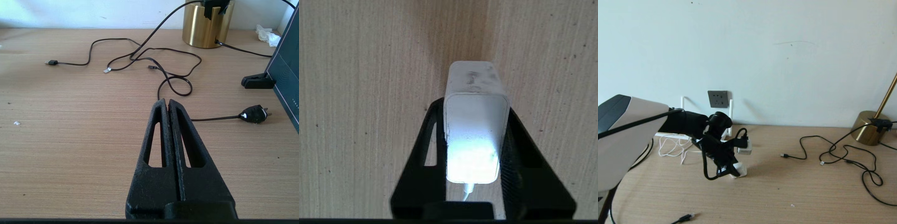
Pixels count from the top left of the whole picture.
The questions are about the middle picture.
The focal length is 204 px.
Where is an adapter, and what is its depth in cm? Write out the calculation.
Pixel: (475, 124)
Edge pixels: (444, 127), (506, 127)
Size in pixels = 506 − 444 = 62 px
Actual size ≈ 3.0 cm
Distance = focal length × actual size ÷ size in pixels = 204 × 3.0 ÷ 62 = 9.9 cm
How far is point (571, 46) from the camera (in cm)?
15.1
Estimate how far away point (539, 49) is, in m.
0.152
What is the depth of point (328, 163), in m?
0.173
